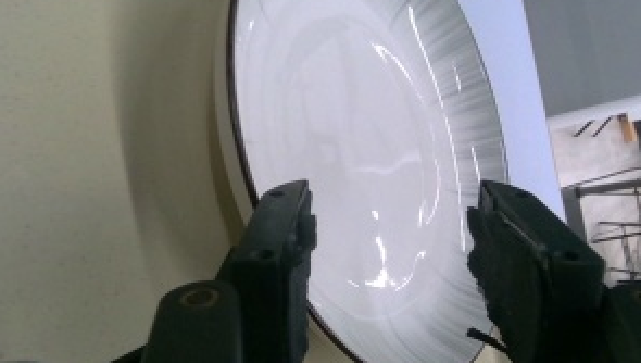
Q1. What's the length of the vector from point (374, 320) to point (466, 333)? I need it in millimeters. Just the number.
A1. 47

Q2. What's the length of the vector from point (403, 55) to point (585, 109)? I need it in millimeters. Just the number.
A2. 2025

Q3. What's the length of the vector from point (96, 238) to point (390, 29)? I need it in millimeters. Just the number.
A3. 159

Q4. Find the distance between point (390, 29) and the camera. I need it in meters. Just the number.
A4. 0.220

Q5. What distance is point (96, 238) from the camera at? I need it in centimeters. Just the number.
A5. 11.7

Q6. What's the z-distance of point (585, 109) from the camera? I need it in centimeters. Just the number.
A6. 192.3

